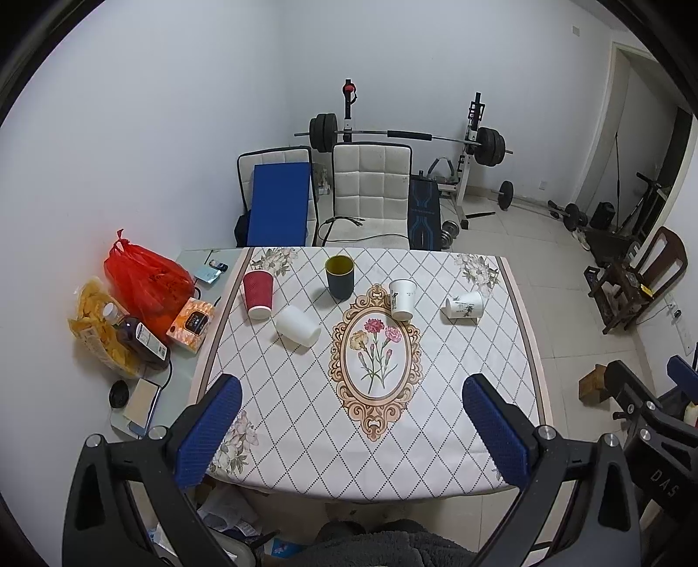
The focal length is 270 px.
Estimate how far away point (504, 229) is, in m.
2.058
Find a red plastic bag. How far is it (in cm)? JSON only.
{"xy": [151, 284], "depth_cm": 57.9}
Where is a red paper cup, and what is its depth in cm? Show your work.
Location: (258, 282)
Edge pixels: (244, 294), (272, 294)
Apparent size = 272 - 244 = 28 px
True size: about 7.2 cm
Depth = focal length * true size / apparent size = 270 * 7.2 / 28 = 69.4 cm
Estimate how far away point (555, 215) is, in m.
2.242
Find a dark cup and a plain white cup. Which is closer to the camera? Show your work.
Dark cup: at (338, 266), depth: about 67.4 cm
Plain white cup: at (294, 323), depth: about 59.3 cm
Depths: 59.3 < 67.4
Closer: plain white cup
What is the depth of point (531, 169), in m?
2.031
